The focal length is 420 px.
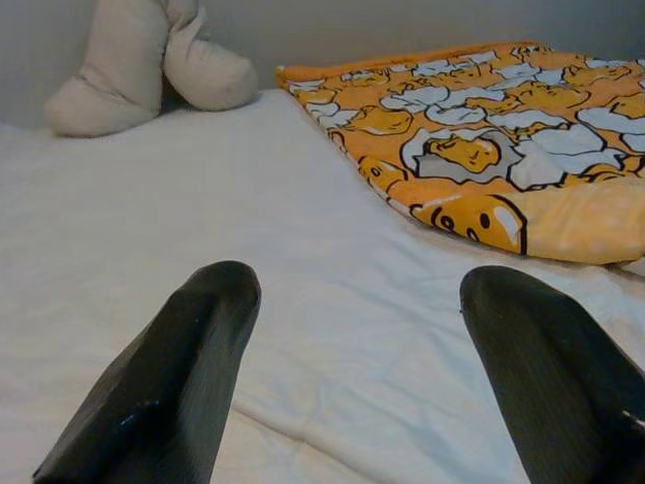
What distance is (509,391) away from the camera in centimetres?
8.3

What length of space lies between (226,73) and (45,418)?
78.0 centimetres

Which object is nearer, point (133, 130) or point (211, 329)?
point (211, 329)

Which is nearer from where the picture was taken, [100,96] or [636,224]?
[636,224]

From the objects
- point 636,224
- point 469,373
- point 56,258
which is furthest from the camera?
point 56,258

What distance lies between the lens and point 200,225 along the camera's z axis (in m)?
0.543

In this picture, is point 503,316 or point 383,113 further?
point 383,113

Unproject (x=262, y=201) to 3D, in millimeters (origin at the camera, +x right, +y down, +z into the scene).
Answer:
(-80, -54, 581)

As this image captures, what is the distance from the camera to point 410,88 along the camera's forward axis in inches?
36.48

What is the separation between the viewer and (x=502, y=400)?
87 mm

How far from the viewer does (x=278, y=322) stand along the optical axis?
1.246ft

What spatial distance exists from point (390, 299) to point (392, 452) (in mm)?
148

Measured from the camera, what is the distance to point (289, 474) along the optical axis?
0.263 meters

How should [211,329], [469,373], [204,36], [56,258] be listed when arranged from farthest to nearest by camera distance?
[204,36], [56,258], [469,373], [211,329]

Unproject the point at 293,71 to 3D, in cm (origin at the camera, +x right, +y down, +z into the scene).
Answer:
(-7.3, -43.1, 108.6)

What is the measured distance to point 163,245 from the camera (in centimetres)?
51.1

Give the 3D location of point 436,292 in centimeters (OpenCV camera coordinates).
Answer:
(10.5, 4.7, 39.6)

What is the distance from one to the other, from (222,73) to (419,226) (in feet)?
2.095

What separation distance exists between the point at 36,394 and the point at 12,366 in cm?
4.8

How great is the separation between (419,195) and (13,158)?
780mm

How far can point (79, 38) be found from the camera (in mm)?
982

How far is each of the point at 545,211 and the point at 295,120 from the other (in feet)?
1.816

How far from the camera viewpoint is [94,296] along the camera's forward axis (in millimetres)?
435
